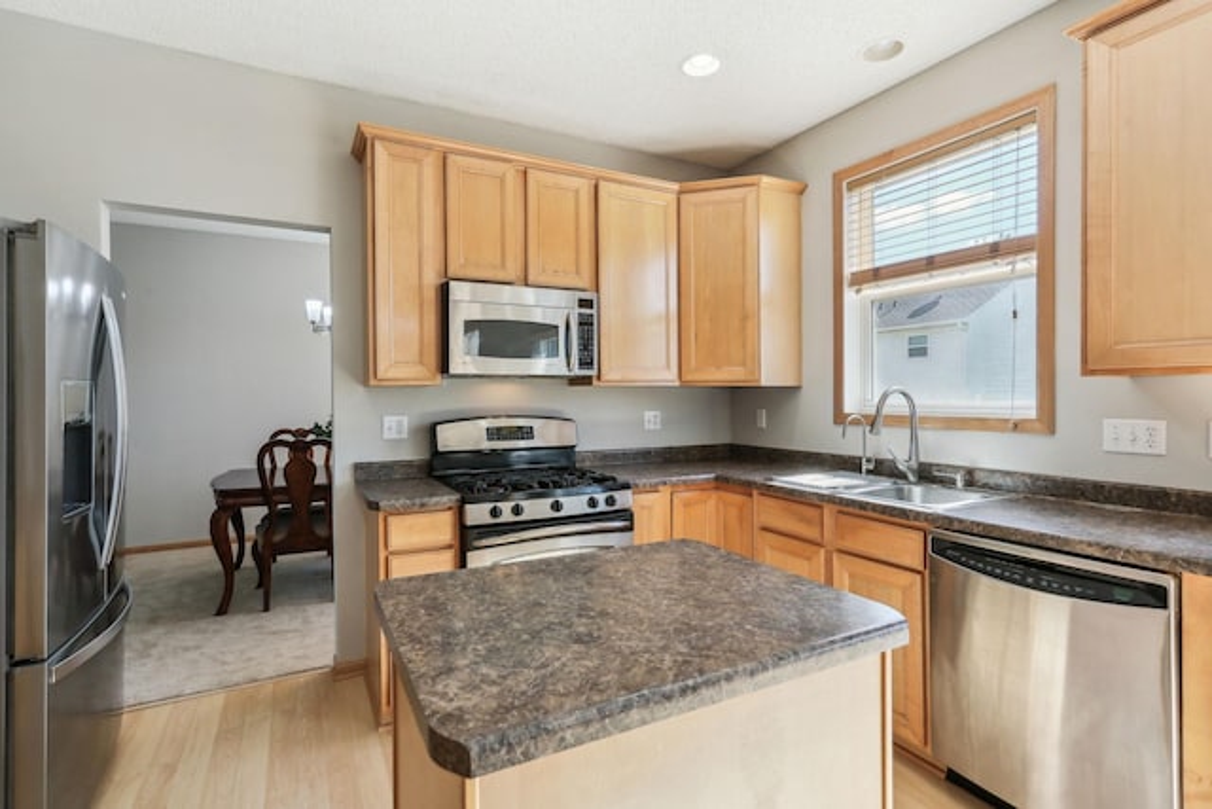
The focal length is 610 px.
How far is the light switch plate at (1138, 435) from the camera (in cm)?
201.2
